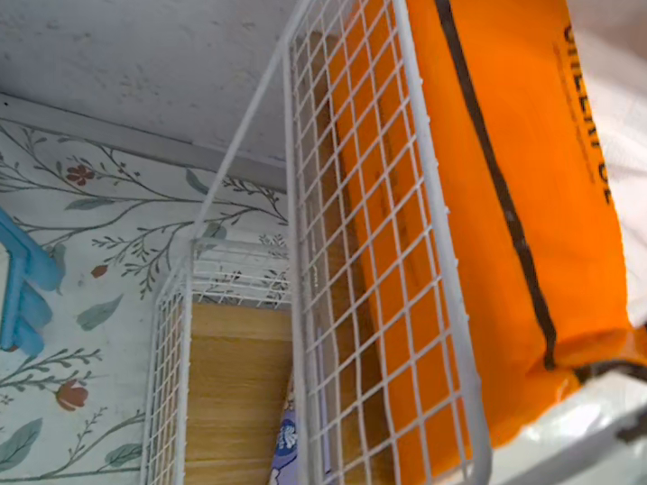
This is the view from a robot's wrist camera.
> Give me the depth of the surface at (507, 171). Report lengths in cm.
14.8 cm
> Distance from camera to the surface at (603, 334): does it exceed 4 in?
yes
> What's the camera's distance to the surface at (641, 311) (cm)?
15.8 cm
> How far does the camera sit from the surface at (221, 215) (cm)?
50.0 cm
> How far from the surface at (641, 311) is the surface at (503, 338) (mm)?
55 mm
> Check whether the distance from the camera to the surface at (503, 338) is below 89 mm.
no
